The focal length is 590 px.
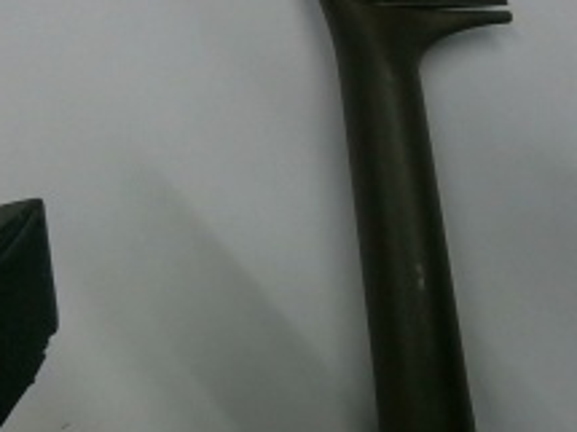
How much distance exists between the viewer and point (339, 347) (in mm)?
132

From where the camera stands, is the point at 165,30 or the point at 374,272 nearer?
the point at 374,272

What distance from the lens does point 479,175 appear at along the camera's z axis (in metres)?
0.140

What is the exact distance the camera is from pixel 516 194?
14.0 cm

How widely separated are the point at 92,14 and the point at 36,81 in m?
0.022

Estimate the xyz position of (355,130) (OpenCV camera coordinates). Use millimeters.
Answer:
(15, -19, 130)

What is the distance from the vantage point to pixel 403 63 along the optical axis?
0.431 feet

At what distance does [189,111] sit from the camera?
0.461ft

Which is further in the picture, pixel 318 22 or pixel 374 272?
pixel 318 22

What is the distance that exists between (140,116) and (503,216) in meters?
0.090

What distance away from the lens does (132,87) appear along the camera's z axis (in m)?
0.141

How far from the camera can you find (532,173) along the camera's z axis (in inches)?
5.55

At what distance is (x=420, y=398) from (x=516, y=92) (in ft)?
0.260

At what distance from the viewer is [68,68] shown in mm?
141

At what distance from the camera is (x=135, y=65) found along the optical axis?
0.467 feet

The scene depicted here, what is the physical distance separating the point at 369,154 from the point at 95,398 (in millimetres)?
80

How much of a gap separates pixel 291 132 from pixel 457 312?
0.184 feet

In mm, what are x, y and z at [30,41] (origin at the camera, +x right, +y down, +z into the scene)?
(-64, -44, 142)

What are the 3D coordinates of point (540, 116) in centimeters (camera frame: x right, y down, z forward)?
(6.3, -2.5, 14.4)
